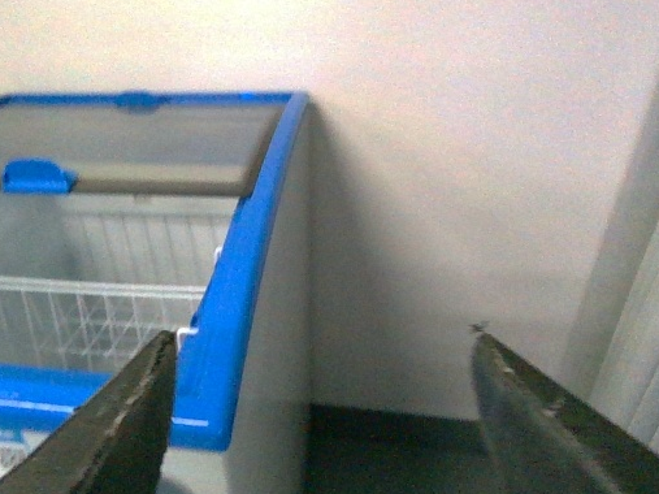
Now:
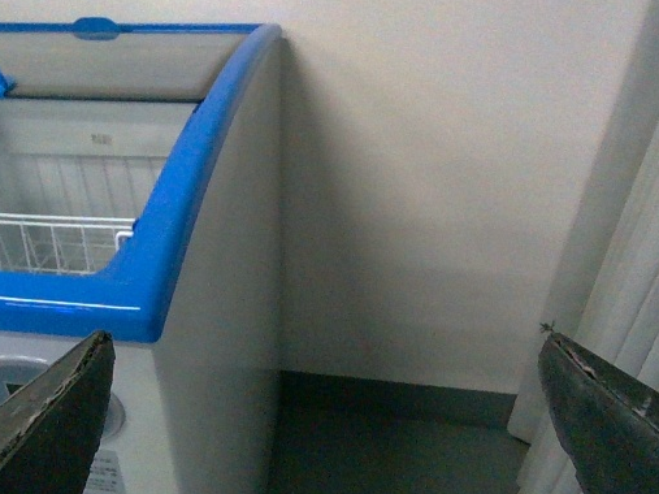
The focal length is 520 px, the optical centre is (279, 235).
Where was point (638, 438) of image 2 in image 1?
on the gripper
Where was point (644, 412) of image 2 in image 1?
on the gripper
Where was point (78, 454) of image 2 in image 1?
on the gripper
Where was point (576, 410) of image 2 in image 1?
on the gripper
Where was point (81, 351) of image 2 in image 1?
on the gripper
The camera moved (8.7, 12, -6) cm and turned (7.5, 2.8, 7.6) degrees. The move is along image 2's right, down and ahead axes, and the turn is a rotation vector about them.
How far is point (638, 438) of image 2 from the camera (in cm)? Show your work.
Same point in image 1: it moves with the camera, so can't triangulate
Depth ≈ 7.5 cm
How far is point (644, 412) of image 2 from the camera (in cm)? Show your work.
Same point in image 1: it moves with the camera, so can't triangulate
Depth ≈ 7.5 cm
